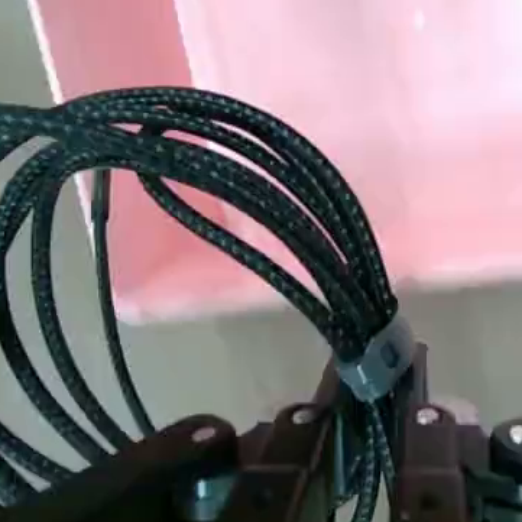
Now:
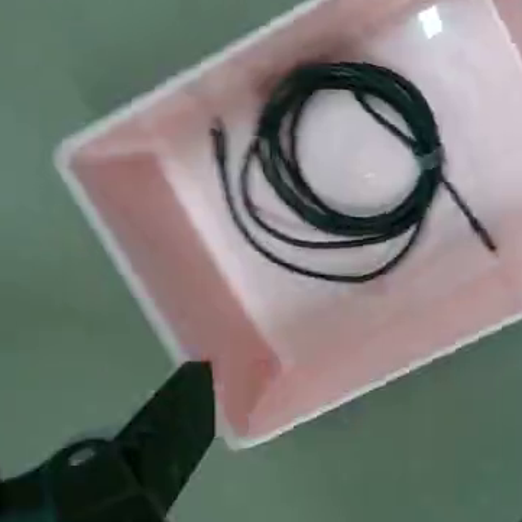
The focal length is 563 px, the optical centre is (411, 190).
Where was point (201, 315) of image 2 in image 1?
hidden
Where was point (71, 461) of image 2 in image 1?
on the gripper
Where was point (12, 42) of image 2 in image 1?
out of view
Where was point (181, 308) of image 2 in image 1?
hidden
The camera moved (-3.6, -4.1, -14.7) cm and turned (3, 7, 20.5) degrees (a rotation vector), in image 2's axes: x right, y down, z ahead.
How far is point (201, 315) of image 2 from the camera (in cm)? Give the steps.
In image 1: hidden, so can't triangulate
Depth by eye ≈ 41.5 cm
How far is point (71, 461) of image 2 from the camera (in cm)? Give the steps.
In image 1: it moves with the camera, so can't triangulate
Depth by eye ≈ 9.4 cm
